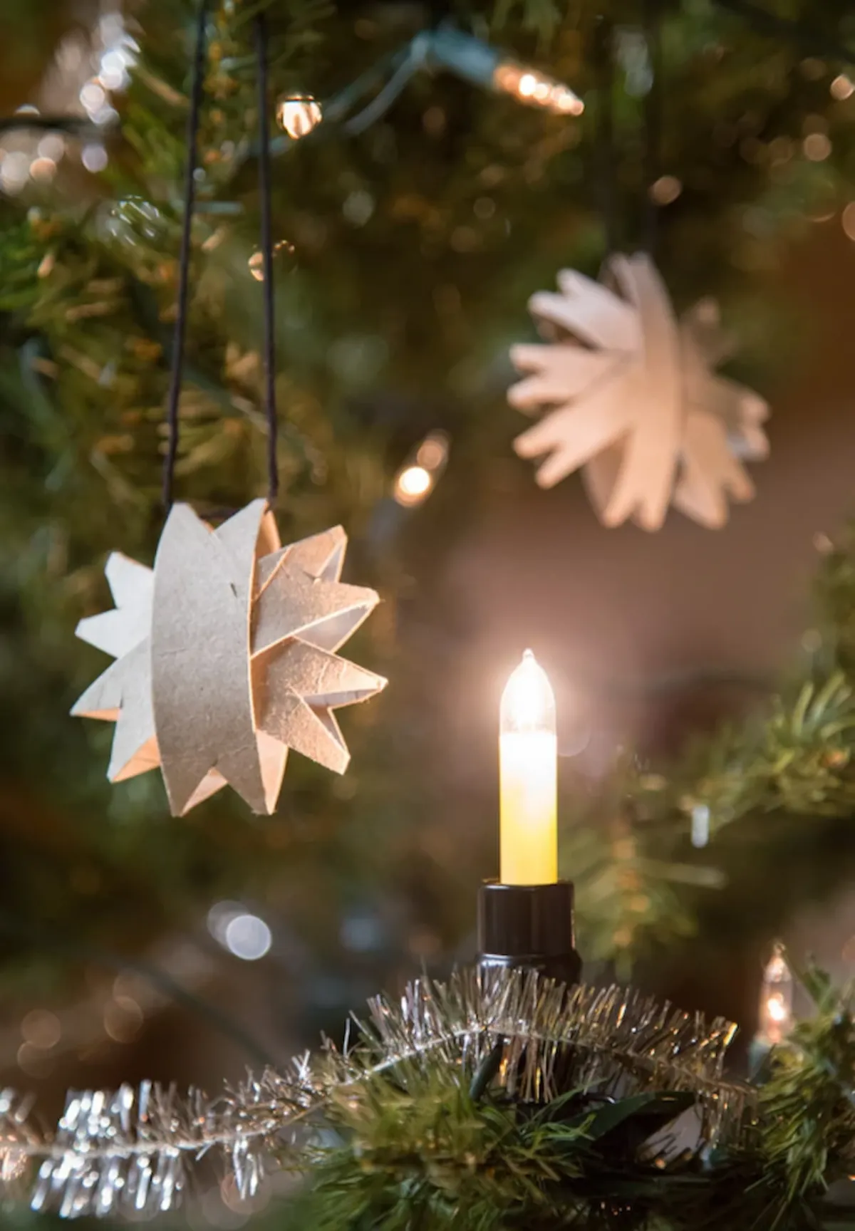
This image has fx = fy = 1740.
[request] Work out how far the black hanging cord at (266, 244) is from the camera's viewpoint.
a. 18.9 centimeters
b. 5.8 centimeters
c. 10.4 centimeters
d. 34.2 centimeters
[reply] d
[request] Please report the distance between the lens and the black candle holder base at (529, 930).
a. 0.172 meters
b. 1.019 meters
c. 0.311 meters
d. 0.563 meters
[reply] c
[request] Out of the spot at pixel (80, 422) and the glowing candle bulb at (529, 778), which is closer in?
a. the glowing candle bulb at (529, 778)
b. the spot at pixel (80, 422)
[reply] a
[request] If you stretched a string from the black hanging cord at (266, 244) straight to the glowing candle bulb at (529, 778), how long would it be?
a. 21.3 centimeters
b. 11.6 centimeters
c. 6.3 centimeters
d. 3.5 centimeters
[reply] b
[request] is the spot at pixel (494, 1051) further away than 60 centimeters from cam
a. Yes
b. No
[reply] b
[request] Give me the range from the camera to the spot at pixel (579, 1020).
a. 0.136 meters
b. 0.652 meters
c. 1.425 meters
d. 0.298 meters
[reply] d
